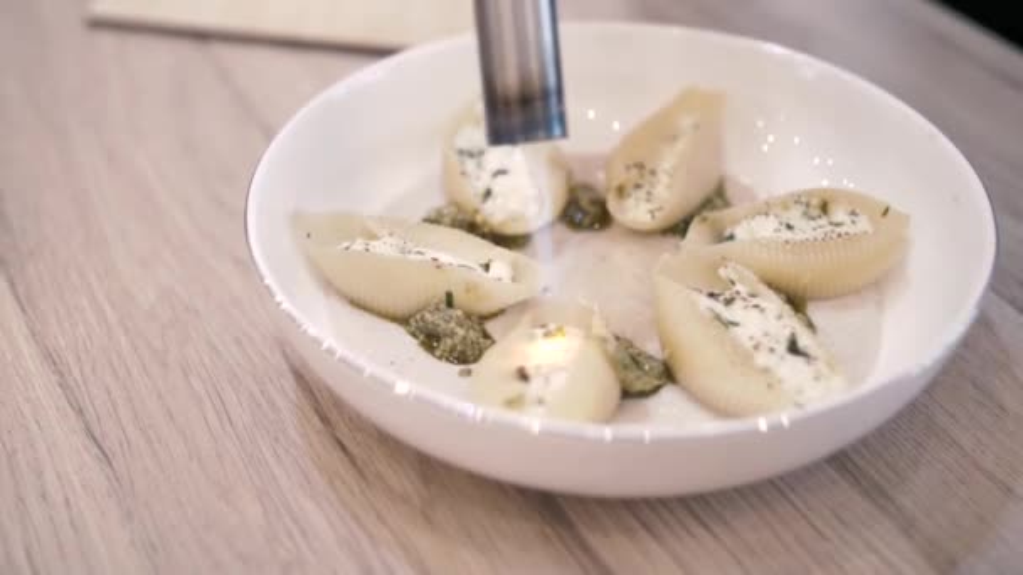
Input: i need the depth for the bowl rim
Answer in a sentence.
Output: I'd estimate 38.0 centimetres.
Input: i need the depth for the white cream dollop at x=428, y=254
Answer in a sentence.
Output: I'd estimate 47.7 centimetres.
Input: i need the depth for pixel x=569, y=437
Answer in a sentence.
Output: I'd estimate 37.8 centimetres.
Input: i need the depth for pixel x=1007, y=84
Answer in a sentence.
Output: I'd estimate 60.1 centimetres.
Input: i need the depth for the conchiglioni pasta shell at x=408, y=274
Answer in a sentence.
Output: I'd estimate 46.3 centimetres.
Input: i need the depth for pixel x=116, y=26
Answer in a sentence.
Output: I'd estimate 65.3 centimetres.
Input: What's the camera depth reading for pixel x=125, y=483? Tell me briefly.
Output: Roughly 42.4 centimetres.
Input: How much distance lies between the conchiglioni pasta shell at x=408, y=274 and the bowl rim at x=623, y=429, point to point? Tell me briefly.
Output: Best guess: 11.0 centimetres.
